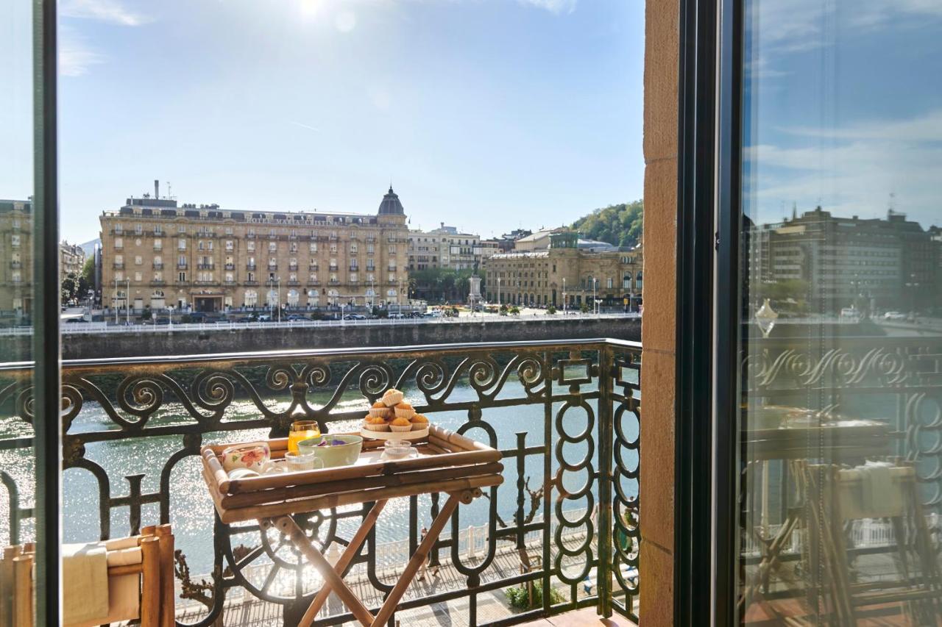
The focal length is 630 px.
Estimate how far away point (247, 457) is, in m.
1.678
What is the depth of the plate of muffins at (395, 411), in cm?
202.1
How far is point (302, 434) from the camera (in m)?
1.875
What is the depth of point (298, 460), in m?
1.618
